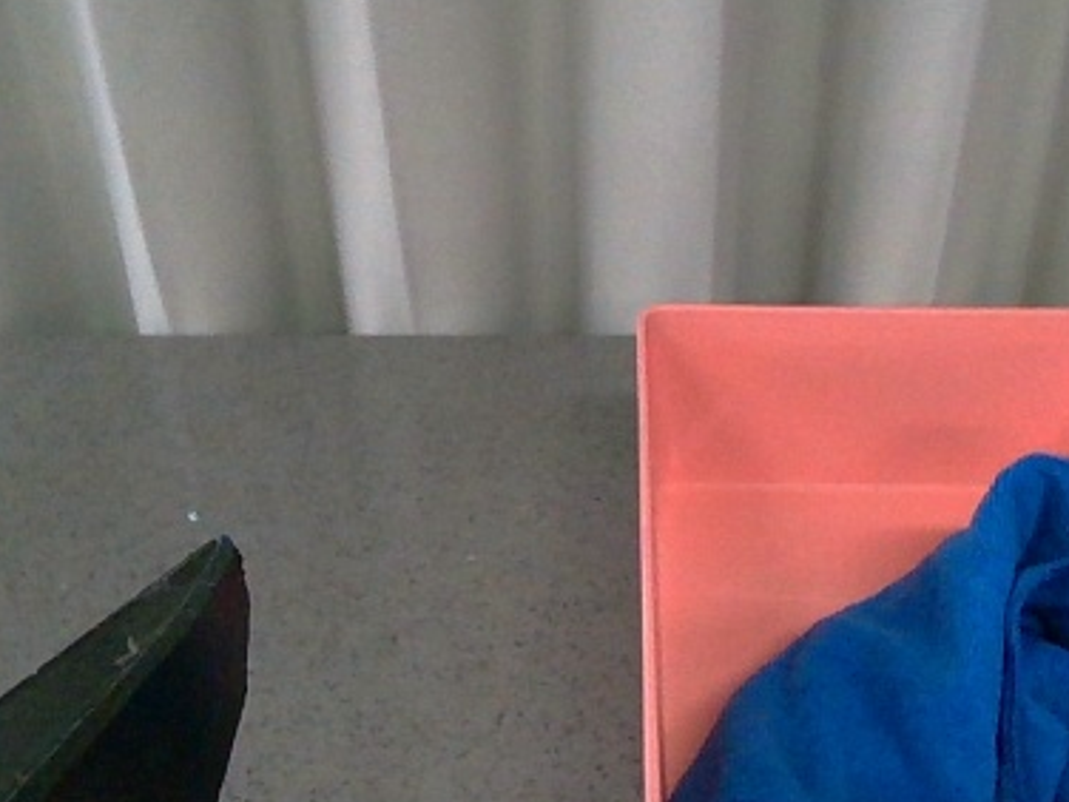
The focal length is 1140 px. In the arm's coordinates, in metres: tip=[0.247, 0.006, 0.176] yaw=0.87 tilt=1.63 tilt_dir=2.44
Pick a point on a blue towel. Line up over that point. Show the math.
Blue towel: pixel (976, 749)
Where the gripper would land: below the image
Offset right in the image ≈ 0.107 m
Offset up in the image ≈ 0.185 m
Image right, in the arm's axes = (cos(yaw), sin(yaw)) = (cos(0.87), sin(0.87)) = (0.645, 0.764)
Image up, in the arm's axes = (-sin(yaw), cos(yaw)) = (-0.764, 0.645)
Move = offset right * image right + offset up * image up = 0.107 * (0.645, 0.764) + 0.185 * (-0.764, 0.645) = (-0.072, 0.201) m
Goal = tip + move = (0.247, 0.006) + (-0.072, 0.201) = (0.175, 0.207) m
Length of the move = sqrt((-0.072)^2 + 0.201^2) = 0.214 m
Lined up already (within 0.02 m)? 0.214 >= 0.02, so no
